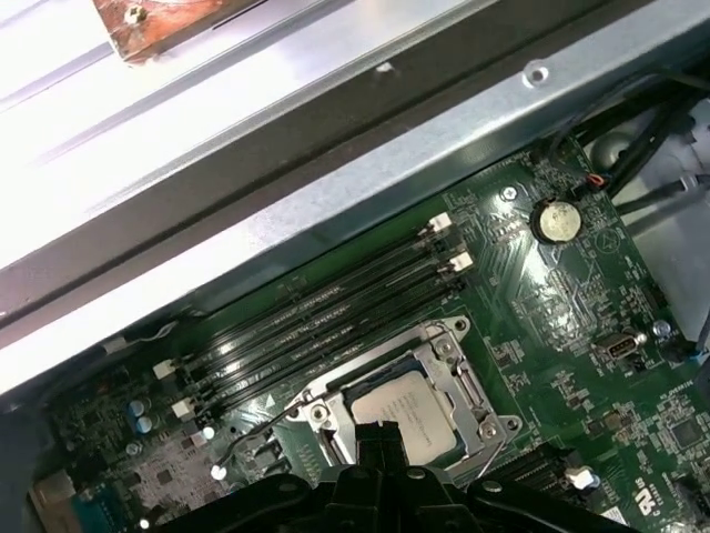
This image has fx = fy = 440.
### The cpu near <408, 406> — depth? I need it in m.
0.211

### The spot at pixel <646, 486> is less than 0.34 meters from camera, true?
yes

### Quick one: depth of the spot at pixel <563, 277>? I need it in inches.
8.6

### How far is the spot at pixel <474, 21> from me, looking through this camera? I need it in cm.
7.0

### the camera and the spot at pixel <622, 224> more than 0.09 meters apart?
yes

